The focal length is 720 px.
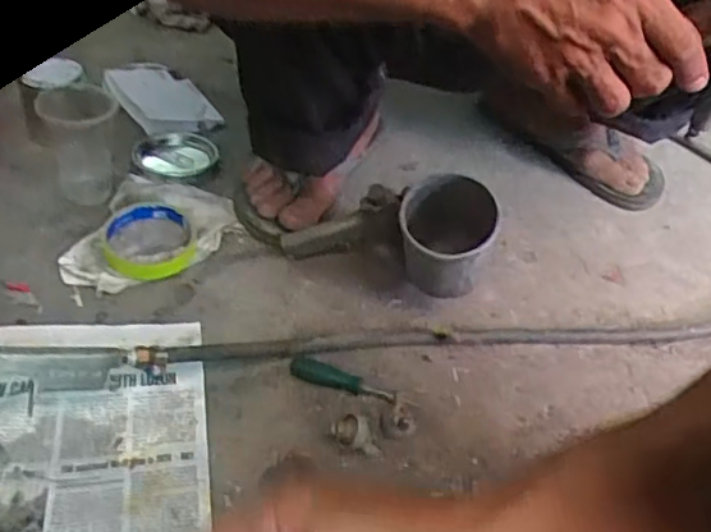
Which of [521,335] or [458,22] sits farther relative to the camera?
[521,335]

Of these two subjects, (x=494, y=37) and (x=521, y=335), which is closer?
(x=494, y=37)

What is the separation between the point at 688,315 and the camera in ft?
2.42

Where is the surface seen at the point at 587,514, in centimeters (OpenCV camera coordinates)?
(9.2, 9.9, 28.6)

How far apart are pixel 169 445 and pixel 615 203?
612 millimetres

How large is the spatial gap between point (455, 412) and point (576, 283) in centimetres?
25.1

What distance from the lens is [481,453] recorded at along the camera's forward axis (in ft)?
1.86

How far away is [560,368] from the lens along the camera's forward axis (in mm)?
662

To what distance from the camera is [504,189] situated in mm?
913

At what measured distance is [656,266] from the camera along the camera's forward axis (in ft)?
2.61

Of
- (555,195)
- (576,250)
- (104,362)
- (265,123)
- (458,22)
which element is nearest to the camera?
(458,22)

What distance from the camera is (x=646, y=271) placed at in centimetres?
78.9

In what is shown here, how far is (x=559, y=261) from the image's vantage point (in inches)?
31.36

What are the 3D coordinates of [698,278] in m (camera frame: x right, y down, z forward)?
(0.377, 0.013, 0.792)

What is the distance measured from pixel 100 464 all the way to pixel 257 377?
141 millimetres

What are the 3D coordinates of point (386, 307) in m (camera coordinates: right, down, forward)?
(0.030, 0.040, 0.701)

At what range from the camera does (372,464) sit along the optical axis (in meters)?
0.55

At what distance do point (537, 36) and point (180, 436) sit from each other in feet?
1.25

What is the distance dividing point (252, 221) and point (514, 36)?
1.300 feet

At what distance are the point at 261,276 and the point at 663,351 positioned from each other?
1.292ft

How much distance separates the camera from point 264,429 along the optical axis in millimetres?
563

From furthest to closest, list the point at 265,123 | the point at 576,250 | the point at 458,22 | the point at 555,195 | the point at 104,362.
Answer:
the point at 555,195 → the point at 576,250 → the point at 265,123 → the point at 104,362 → the point at 458,22

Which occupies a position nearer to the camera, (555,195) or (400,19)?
(400,19)
